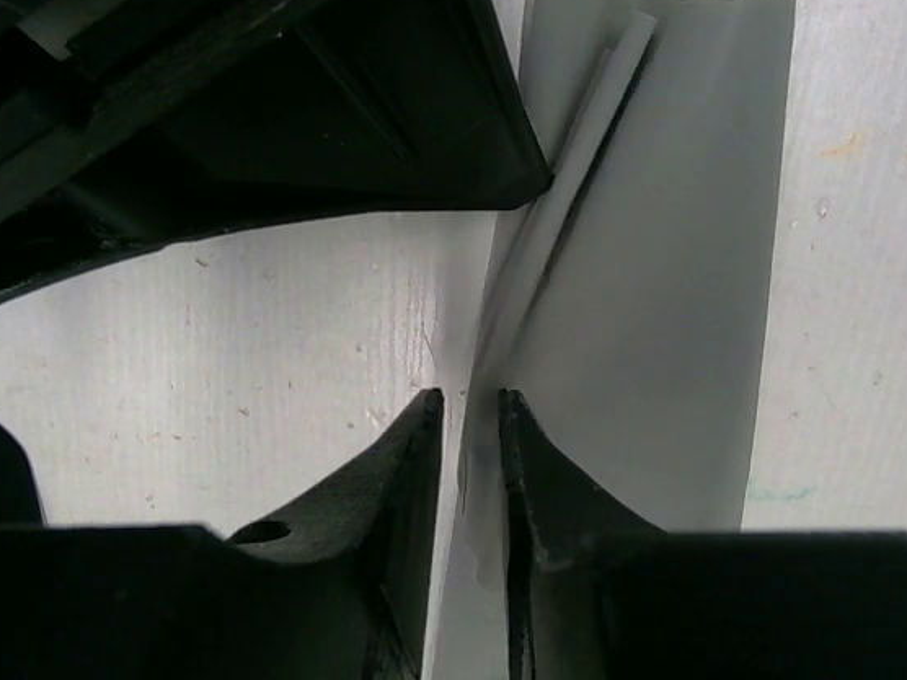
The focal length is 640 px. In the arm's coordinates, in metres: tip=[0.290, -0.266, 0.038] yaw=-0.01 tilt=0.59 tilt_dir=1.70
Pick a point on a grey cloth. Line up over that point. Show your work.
Grey cloth: at (661, 305)
Spot straight below the gripper: (484, 365)
Error right in the picture ≈ 0.046 m
Error up in the picture ≈ 0.016 m
Picture right, in the arm's axes = (cos(yaw), sin(yaw)) = (cos(-0.01), sin(-0.01)) = (1.000, -0.010)
Picture up, in the arm's axes = (-sin(yaw), cos(yaw)) = (0.010, 1.000)
Move = error right * picture right + error up * picture up = 0.046 * (1.000, -0.010) + 0.016 * (0.010, 1.000) = (0.046, 0.016) m
Goal = tip + move = (0.290, -0.266) + (0.046, 0.016) = (0.336, -0.250) m
Length of the move = sqrt(0.046^2 + 0.016^2) = 0.049 m
Lined up before moving (within 0.02 m)? 0.049 >= 0.02, so no
